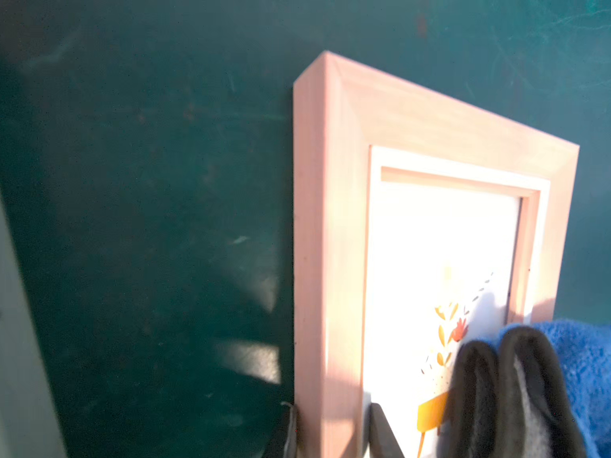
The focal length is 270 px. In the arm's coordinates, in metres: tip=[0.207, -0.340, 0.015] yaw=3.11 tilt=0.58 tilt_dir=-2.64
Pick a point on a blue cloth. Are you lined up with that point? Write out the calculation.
Blue cloth: pixel (609, 356)
Going straight down, the gripper lands at: (332, 396)
Offset right in the picture: about 0.123 m
Offset up in the picture: about -0.002 m
Picture right, in the arm's axes = (cos(yaw), sin(yaw)) = (cos(3.11), sin(3.11)) = (-1.000, 0.032)
Picture up, in the arm's axes = (-sin(yaw), cos(yaw)) = (-0.032, -1.000)
Move = offset right * picture right + offset up * picture up = 0.123 * (-1.000, 0.032) + (-0.002) * (-0.032, -1.000) = (-0.123, 0.006) m
Target = tip + move = (0.207, -0.340) + (-0.123, 0.006) = (0.084, -0.334) m
Length of the move = sqrt((-0.123)^2 + 0.006^2) = 0.123 m
Lined up (within 0.02 m)? 0.123 >= 0.02, so no
